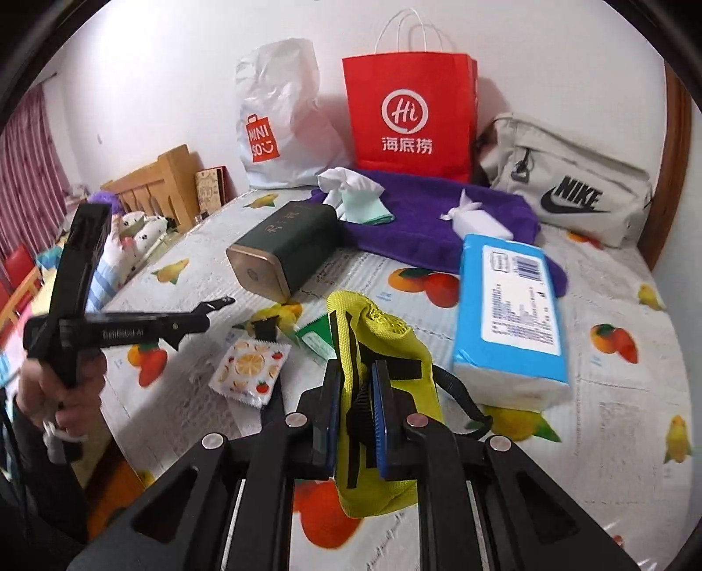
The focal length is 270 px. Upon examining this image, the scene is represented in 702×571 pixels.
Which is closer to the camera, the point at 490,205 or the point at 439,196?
the point at 490,205

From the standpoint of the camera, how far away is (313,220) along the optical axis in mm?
298

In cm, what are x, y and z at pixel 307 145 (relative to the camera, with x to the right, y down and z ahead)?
(-9.3, -29.1, 44.9)

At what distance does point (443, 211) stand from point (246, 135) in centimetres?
43.7

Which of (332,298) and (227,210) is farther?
(227,210)

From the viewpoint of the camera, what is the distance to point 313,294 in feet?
0.98

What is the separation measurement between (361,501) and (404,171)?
1.655 ft

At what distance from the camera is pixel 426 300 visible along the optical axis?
0.909ft

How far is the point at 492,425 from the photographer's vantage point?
17.3cm

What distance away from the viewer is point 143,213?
100.3 cm

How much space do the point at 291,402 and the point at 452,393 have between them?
12.6cm

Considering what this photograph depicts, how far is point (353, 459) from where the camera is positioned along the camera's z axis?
97 millimetres

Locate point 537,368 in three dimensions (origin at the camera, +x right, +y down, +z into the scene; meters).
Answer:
(0.119, 0.046, 0.145)

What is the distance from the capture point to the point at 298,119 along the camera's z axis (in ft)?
1.34

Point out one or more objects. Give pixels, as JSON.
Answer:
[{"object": "yellow mesh pouch", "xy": [382, 334]}]

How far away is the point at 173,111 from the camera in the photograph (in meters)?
0.68

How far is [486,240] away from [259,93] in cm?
47.3
